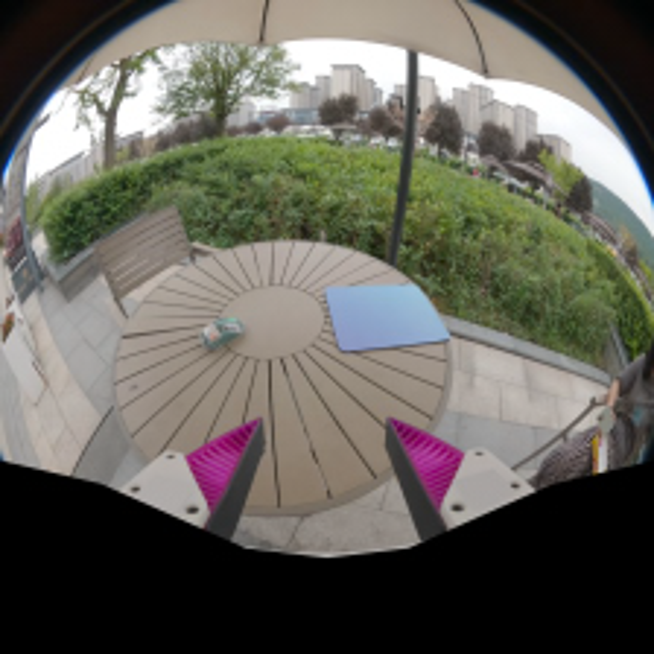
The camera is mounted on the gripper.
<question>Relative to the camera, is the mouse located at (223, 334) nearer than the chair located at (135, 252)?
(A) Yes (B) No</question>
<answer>A</answer>
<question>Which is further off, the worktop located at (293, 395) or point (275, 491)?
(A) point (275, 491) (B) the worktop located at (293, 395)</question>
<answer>B</answer>
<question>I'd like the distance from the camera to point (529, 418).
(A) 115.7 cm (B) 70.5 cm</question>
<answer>A</answer>
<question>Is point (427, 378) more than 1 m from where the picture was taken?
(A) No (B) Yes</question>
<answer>A</answer>
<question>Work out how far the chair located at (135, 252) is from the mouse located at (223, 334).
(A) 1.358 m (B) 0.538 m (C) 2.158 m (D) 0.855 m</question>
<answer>D</answer>
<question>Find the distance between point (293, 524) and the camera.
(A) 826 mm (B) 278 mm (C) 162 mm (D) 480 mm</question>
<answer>A</answer>
